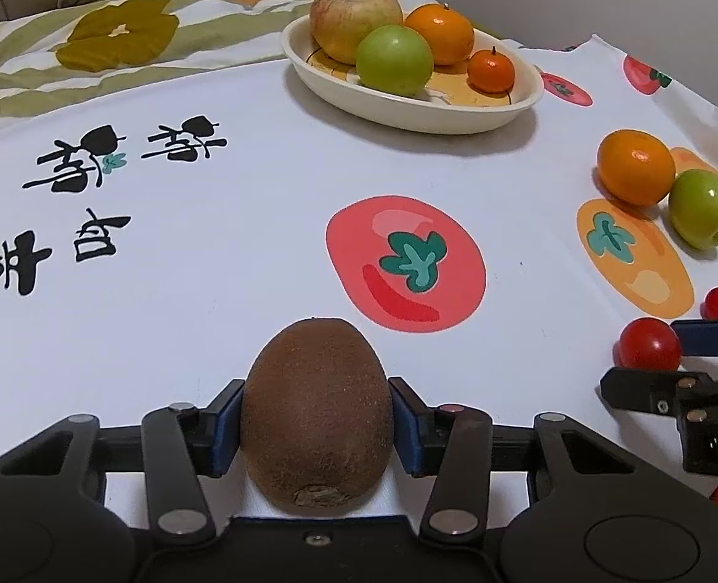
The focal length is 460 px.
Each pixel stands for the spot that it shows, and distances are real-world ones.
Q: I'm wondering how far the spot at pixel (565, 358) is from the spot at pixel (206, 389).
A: A straight line from the spot at pixel (206, 389) to the spot at pixel (565, 358) would be 15.5cm long.
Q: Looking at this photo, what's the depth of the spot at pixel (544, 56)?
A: The distance between the camera and the spot at pixel (544, 56) comes out to 44.4cm.
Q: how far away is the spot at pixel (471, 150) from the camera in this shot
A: The camera is separated from the spot at pixel (471, 150) by 28.7cm.
